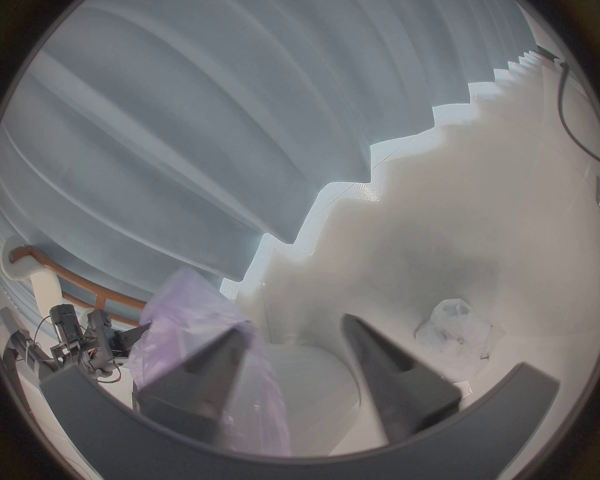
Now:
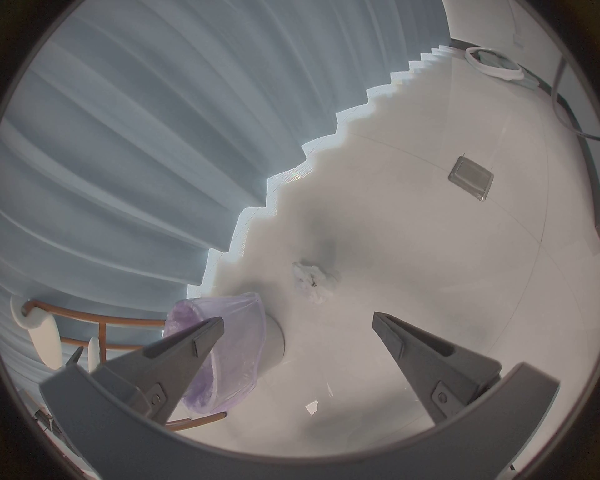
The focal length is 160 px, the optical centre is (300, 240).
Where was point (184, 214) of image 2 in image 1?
[233, 165]
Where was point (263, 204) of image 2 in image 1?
[367, 178]
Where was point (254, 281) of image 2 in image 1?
[330, 303]
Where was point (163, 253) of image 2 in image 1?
[194, 227]
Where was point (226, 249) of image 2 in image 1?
[290, 240]
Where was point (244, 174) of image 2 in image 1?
[347, 120]
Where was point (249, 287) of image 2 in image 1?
[319, 310]
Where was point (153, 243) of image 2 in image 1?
[182, 208]
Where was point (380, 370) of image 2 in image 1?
out of view
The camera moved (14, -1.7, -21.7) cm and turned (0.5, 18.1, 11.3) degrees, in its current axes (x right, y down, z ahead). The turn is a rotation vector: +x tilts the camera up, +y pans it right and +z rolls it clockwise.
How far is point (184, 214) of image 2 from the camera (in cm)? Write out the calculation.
Same point in image 1: (233, 165)
Lens distortion: too large to triangulate
Depth by eye ≈ 42.0 cm
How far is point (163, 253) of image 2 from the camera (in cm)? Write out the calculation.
Same point in image 1: (194, 227)
Lens distortion: too large to triangulate
Depth by eye ≈ 46.0 cm
